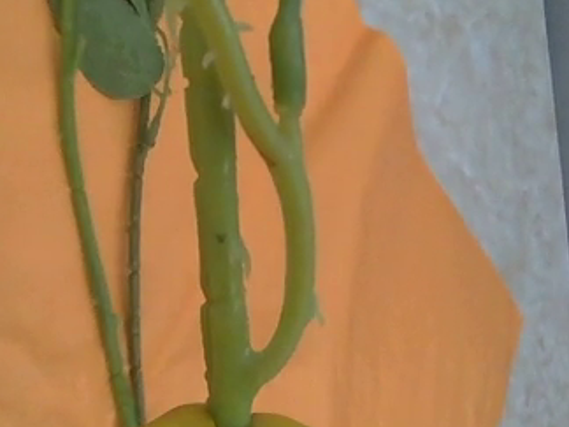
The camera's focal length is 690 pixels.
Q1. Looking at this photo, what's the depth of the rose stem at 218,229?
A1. 92 mm

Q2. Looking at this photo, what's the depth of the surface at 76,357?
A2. 238 mm

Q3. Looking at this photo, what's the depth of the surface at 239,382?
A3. 90 mm

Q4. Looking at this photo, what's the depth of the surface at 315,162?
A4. 345 mm

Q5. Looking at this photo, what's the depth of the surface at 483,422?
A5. 467 mm

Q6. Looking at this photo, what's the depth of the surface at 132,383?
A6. 255 mm

